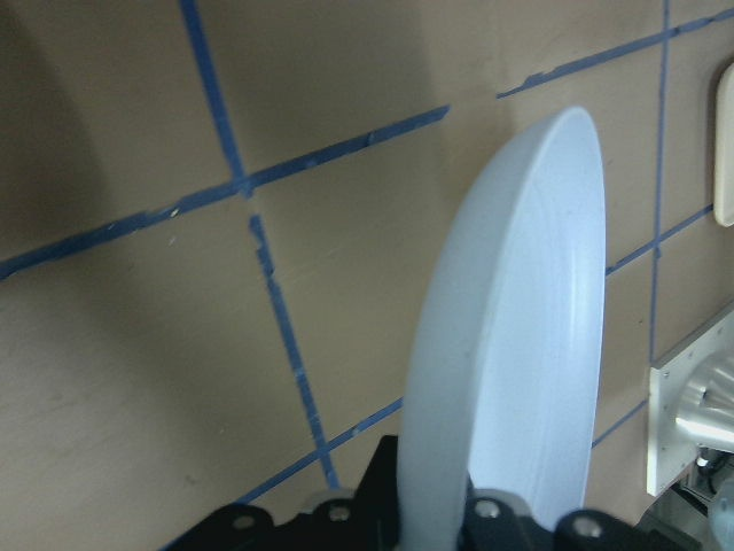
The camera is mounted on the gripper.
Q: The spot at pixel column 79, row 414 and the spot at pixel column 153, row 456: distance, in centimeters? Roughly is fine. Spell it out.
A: Six centimetres.
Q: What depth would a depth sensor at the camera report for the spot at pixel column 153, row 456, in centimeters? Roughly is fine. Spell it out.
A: Thirty-nine centimetres.
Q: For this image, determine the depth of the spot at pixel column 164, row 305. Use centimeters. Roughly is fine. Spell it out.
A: Thirty-six centimetres.
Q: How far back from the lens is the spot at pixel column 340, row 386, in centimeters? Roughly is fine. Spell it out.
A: Forty-seven centimetres.
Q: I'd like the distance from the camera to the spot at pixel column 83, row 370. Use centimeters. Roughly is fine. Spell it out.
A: Thirty-five centimetres.
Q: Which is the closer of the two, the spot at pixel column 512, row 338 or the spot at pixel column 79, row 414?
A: The spot at pixel column 512, row 338.
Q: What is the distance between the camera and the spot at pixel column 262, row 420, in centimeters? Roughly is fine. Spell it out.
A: Forty-three centimetres.
